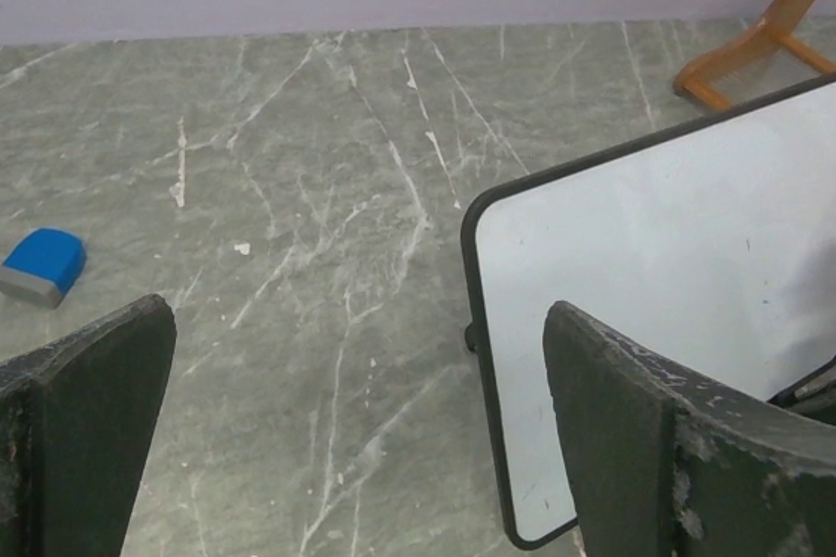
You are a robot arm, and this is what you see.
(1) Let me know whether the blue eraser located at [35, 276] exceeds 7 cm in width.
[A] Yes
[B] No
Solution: [B]
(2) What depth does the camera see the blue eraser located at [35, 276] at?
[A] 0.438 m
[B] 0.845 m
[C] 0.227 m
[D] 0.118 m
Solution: [A]
